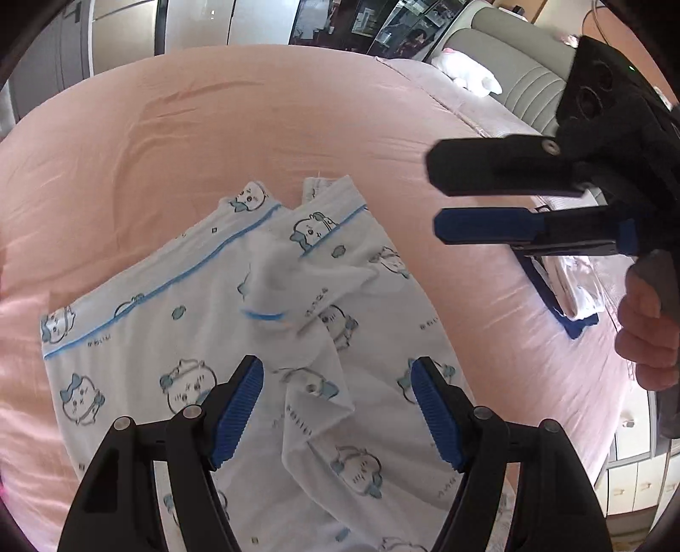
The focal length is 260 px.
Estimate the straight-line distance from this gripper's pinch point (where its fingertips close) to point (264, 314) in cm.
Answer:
5.3

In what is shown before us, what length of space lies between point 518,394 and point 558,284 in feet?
0.605

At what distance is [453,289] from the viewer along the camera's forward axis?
205 millimetres

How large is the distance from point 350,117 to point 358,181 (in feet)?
0.503

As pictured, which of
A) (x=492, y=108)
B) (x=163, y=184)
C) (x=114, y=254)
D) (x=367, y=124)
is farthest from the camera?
(x=492, y=108)

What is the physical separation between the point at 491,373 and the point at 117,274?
289 mm

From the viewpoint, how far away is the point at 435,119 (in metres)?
0.420

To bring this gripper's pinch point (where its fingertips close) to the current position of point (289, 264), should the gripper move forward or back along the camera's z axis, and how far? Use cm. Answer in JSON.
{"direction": "forward", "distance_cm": 4.3}

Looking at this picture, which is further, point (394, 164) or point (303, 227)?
point (394, 164)

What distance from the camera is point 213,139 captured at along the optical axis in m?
0.219

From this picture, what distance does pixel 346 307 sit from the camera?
0.173 metres

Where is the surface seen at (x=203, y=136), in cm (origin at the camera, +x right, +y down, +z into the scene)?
(-14.0, -16.2, 21.8)

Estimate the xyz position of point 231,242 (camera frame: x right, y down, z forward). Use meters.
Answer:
(-0.073, -0.034, 0.172)

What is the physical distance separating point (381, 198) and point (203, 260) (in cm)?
16.4

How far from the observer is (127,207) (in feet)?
0.518

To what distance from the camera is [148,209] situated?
6.43 inches

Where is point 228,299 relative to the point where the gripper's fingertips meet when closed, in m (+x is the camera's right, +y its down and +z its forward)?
(-0.066, -0.029, 0.024)

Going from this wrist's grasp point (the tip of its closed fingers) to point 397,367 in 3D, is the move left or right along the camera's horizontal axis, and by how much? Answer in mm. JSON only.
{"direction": "right", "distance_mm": 40}

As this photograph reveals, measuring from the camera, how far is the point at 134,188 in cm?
16.8

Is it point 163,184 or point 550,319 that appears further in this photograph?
point 550,319

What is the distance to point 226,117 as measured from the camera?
9.64 inches

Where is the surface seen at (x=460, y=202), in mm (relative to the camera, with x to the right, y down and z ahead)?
(151, -107, 282)

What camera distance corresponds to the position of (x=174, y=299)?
14.4 centimetres

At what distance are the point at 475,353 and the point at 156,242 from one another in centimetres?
25.3

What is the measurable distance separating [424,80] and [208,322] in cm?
95.4

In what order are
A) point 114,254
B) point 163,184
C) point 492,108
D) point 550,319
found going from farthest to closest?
point 492,108 > point 550,319 > point 163,184 > point 114,254
